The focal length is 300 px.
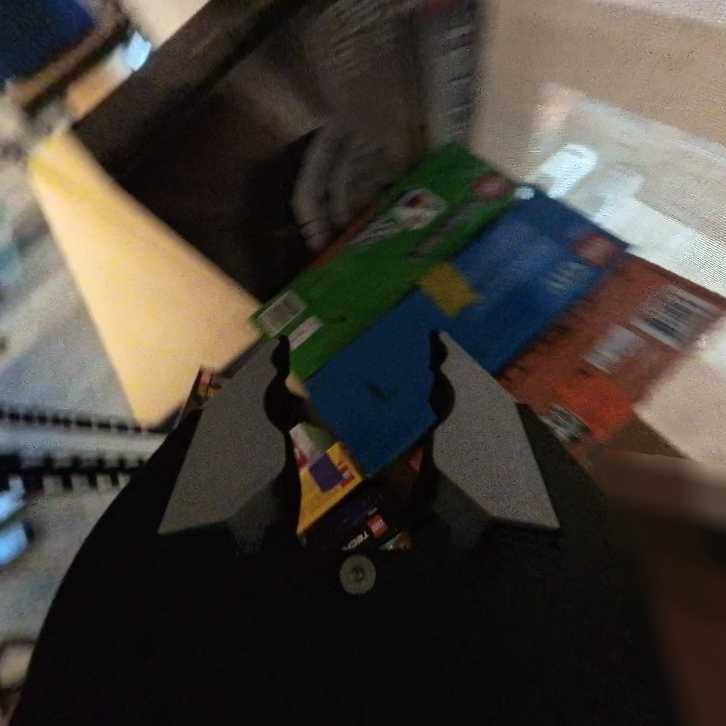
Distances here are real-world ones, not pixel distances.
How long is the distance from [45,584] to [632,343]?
6.642ft

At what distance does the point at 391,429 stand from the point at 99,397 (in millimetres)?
1873

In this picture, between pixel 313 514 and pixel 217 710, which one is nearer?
pixel 217 710

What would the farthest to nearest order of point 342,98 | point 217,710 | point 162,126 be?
point 342,98 > point 162,126 > point 217,710

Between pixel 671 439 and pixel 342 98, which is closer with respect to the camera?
pixel 342 98

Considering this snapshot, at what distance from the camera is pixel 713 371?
0.873 feet

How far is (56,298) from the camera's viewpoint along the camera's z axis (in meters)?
1.85

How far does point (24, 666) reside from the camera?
0.32m

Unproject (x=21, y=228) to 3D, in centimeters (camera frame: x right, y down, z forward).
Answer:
(-249.4, -97.9, 222.4)

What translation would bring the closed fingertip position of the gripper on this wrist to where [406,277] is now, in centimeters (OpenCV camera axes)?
(3.3, -4.9, 6.9)

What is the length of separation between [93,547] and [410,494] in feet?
0.99

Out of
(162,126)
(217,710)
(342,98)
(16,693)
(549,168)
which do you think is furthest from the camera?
(16,693)

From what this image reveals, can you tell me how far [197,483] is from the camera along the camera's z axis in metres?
0.07

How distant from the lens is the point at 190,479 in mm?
70

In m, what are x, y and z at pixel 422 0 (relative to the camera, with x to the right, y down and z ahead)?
(0.034, -0.209, 0.176)

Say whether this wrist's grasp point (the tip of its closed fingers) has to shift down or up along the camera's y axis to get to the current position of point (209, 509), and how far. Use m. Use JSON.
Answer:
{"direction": "down", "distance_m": 0.044}

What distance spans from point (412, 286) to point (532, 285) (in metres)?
0.08

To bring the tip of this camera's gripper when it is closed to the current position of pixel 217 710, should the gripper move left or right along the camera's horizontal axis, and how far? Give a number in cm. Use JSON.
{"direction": "left", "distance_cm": 1.6}

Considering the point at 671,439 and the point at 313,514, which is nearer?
the point at 313,514

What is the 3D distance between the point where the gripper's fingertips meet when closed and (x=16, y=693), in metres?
0.49

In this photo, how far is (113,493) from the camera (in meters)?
1.31

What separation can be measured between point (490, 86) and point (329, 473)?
36.3 cm

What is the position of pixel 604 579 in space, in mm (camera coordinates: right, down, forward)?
(42, 38, 53)

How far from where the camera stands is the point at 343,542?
286 millimetres

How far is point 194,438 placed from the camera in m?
0.08

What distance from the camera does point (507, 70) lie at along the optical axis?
0.757 feet

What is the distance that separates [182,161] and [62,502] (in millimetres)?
1887
